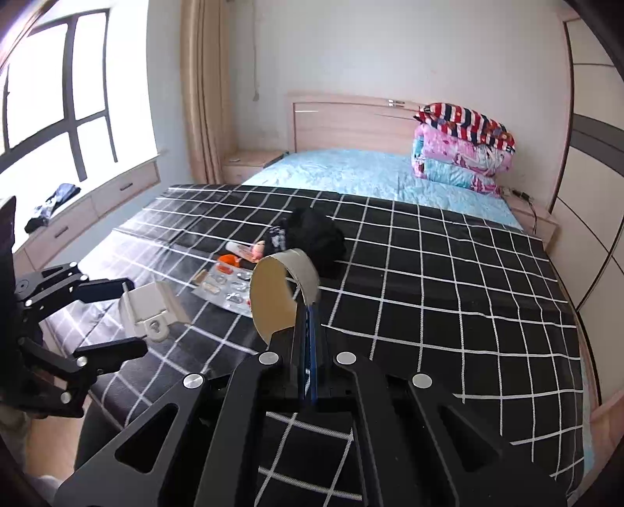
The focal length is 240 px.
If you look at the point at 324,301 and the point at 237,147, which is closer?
the point at 324,301

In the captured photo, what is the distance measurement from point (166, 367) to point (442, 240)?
1.246 feet

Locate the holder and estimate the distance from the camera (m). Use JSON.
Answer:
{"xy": [150, 308], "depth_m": 0.131}

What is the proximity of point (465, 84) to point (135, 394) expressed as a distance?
2285 millimetres

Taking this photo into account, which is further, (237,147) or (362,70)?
(237,147)

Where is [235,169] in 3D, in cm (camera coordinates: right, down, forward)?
(-57.1, -65.6, 166.8)

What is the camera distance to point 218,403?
6.1 centimetres

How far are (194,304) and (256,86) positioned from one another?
199.9 cm

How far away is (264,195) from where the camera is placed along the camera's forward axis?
440 millimetres

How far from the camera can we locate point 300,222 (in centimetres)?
28.4

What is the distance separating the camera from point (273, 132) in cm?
178.7

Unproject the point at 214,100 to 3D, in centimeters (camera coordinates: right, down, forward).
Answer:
(-72.9, -118.0, 142.4)

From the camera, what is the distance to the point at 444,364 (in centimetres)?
17.6

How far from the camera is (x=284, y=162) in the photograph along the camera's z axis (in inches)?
60.08

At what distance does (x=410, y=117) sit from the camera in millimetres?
1405

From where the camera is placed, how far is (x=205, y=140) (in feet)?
4.918

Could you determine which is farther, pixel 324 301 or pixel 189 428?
pixel 324 301

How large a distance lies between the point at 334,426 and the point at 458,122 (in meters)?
1.457
